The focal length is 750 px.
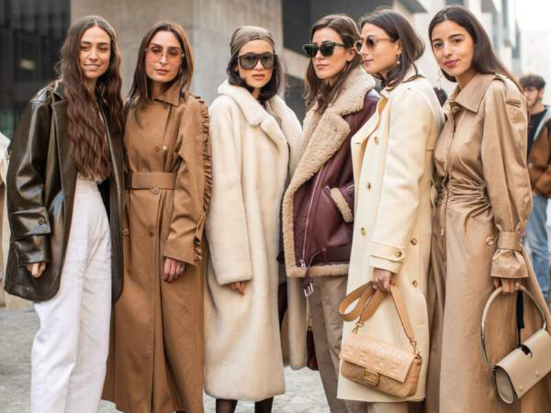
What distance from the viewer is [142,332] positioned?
4.18m

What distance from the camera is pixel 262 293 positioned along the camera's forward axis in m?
4.34

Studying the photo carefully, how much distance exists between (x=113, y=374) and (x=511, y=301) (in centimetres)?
227

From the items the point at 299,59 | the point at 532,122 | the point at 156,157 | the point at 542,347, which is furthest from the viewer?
the point at 299,59

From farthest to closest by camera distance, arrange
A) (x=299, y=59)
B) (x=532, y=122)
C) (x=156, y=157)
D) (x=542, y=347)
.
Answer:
(x=299, y=59) > (x=532, y=122) > (x=156, y=157) > (x=542, y=347)

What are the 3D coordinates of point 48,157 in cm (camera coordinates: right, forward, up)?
(-117, 384, 25)

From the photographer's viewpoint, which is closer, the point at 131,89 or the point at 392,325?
the point at 392,325

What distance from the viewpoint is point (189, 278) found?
4.25 meters

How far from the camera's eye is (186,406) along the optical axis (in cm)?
421

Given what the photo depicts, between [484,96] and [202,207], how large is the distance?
1648 mm

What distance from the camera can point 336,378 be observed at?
4168mm

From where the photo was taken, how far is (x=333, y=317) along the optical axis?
4.09 metres

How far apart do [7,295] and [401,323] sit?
2818 mm

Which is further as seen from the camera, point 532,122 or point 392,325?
point 532,122

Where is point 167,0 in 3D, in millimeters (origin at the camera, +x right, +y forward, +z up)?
(-1605, 11070, 3052)

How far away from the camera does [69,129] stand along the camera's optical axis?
3889 mm

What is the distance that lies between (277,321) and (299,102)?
15.4m

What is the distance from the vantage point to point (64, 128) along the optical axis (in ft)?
12.7

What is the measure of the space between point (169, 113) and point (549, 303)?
17.6 ft

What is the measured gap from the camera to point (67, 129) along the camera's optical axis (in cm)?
389

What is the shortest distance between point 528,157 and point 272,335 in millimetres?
4308

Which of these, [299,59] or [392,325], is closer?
[392,325]

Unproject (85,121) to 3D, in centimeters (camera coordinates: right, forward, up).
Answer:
(-100, 391, 44)
